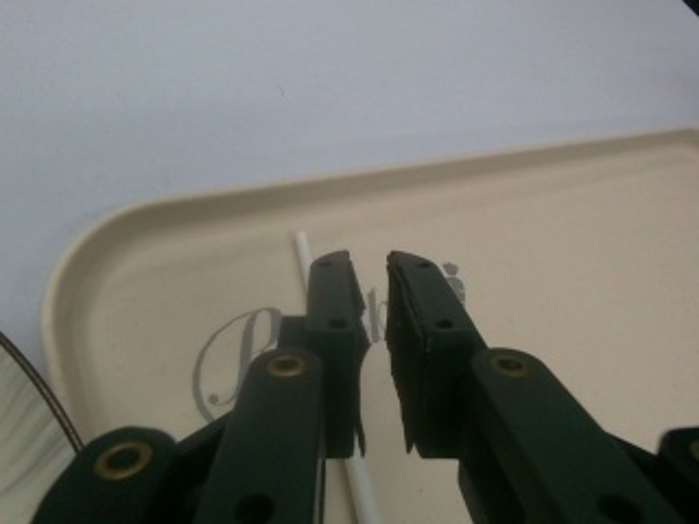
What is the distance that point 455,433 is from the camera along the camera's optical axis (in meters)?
0.077

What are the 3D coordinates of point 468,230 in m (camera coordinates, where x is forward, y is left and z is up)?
(0.191, -0.047, 0.013)

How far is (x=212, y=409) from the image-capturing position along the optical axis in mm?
120

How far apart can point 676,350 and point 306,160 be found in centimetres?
17.3

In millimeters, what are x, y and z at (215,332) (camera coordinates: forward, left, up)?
(130, 38, -20)

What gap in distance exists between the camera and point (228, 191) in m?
0.146

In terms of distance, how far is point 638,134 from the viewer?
27.3 cm

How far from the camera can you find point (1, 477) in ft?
0.277

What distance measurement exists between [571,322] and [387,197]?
0.283ft

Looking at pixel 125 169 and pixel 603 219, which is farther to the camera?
pixel 603 219

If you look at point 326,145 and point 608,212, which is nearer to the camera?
point 326,145

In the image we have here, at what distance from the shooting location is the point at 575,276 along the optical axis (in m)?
0.203

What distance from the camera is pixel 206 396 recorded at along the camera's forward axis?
12.1 cm

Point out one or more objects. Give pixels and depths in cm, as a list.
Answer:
- tray (569,271): 20.3 cm
- stick (302,249): 15.6 cm

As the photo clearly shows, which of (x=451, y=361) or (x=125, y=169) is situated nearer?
(x=451, y=361)

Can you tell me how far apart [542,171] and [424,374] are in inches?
7.36

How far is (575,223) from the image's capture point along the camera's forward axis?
22.2 centimetres

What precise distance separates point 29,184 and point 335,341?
0.375ft
